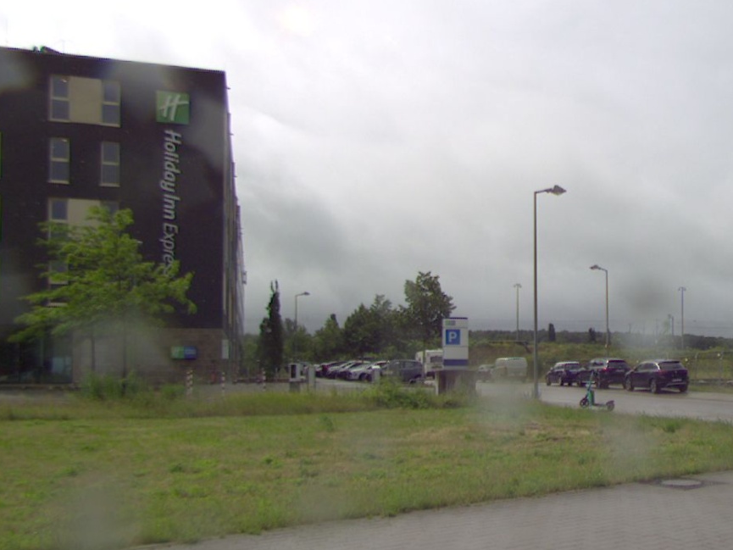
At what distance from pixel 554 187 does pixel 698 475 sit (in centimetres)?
2099

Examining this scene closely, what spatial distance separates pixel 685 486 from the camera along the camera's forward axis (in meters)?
8.26

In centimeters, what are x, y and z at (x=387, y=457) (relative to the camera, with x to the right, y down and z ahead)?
(32, 253, 1215)

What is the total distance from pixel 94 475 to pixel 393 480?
154 inches

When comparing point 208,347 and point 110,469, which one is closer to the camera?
point 110,469

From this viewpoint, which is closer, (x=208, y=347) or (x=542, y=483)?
(x=542, y=483)

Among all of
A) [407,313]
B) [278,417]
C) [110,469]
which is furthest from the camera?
[407,313]

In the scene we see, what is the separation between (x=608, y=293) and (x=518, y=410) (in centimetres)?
3197

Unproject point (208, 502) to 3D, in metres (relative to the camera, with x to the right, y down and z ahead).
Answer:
(-1.47, 2.09, 8.25)

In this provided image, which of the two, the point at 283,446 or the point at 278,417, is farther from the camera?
the point at 278,417

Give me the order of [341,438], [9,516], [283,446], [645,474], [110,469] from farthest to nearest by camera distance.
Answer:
[341,438]
[283,446]
[110,469]
[645,474]
[9,516]

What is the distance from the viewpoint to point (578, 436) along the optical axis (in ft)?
49.8

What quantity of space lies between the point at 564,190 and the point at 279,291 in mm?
31370

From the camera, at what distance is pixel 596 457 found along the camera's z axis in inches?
460

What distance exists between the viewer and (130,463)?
1211 cm

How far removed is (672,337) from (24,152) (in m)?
45.6

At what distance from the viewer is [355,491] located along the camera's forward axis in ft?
26.9

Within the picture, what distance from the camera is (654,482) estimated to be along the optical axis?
8.59m

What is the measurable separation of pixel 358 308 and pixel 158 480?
2309 inches

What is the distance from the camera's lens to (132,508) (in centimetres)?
797

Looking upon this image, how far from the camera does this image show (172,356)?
4609cm

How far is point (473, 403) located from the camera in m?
26.4

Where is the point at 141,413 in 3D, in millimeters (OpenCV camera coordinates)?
(-5277, 3261, 21461)
